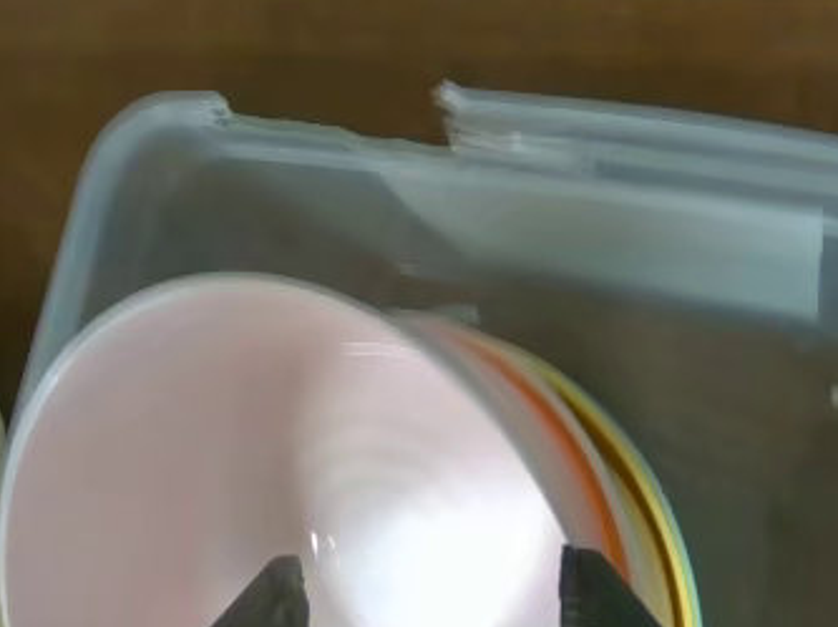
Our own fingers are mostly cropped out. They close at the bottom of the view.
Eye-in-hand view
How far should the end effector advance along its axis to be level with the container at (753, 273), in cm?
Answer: 7.1
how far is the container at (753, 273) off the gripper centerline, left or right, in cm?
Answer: right by 6.4
